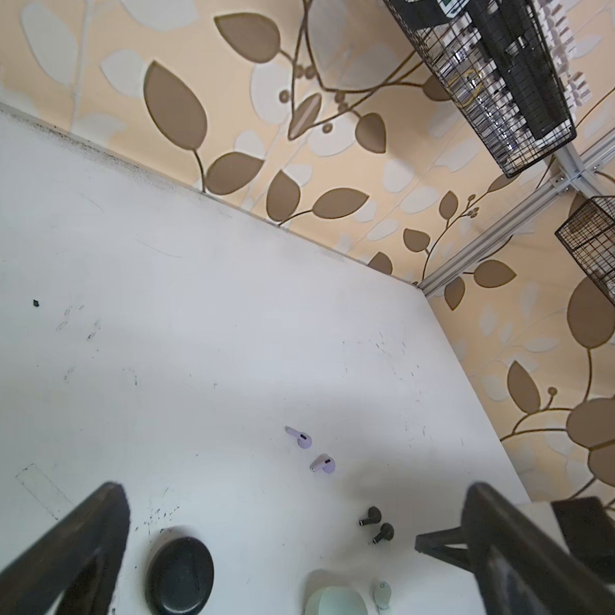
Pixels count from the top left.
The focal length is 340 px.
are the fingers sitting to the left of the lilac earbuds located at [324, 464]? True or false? true
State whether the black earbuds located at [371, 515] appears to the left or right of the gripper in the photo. right
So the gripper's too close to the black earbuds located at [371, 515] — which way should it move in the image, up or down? up
